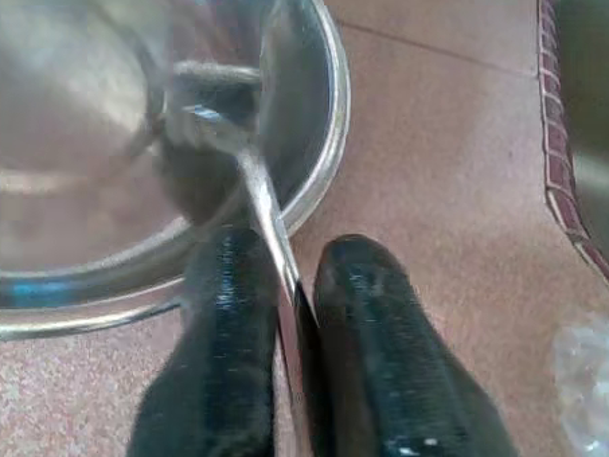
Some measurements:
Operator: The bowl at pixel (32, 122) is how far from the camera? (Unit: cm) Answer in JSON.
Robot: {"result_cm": 15.4}
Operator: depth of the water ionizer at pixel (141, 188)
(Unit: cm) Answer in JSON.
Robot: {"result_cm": null}
